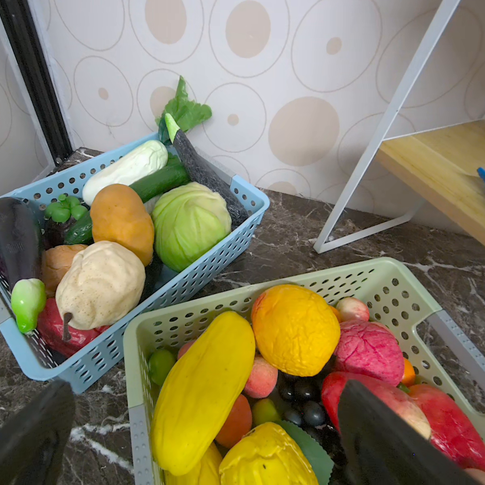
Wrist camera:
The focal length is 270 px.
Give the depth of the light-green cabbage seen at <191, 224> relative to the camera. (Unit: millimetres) 281
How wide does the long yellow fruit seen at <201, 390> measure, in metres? 0.052
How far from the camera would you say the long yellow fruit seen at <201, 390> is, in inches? 7.7
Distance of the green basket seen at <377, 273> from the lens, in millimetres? 303
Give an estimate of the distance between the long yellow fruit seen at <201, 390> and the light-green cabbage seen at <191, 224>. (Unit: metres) 0.145
